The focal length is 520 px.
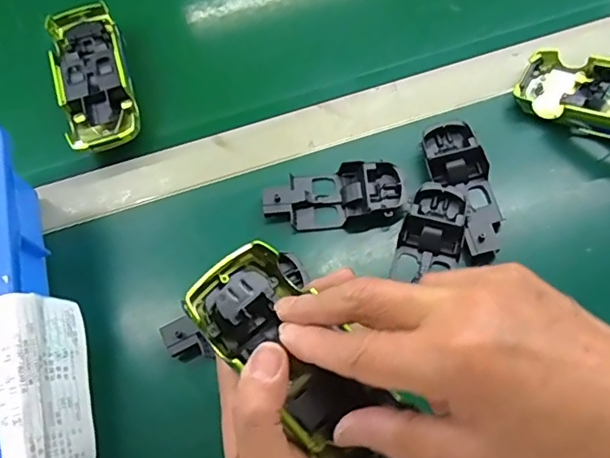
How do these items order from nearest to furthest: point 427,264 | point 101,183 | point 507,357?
point 507,357, point 427,264, point 101,183

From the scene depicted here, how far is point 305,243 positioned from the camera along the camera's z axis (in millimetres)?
377

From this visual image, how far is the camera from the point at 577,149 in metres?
0.399

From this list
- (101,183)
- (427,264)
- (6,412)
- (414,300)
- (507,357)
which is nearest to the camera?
(507,357)

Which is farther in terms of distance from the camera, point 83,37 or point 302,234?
point 83,37

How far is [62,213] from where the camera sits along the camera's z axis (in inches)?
15.90

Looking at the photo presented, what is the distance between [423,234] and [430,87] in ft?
0.423

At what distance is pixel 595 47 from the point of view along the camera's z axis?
420 mm

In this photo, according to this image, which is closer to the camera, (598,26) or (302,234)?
(302,234)

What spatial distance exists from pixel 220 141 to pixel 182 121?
2.543ft

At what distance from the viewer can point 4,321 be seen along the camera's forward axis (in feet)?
0.965

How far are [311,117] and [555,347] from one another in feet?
0.912

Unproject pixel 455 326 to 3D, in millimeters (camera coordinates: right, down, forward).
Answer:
(55, 36, 188)

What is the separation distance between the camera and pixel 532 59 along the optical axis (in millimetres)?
407

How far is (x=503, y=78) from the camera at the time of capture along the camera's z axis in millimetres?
406

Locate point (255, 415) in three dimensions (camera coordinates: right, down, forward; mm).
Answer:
(-20, 77, 218)

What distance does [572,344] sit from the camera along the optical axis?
0.190m

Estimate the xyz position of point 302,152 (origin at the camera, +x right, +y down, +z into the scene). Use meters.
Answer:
(-0.001, -0.059, 0.407)

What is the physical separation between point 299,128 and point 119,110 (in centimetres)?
14.2

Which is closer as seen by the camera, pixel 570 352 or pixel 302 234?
pixel 570 352

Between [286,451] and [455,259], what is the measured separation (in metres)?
0.188

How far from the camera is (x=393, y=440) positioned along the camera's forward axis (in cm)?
21.1

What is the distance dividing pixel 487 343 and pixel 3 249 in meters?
0.273
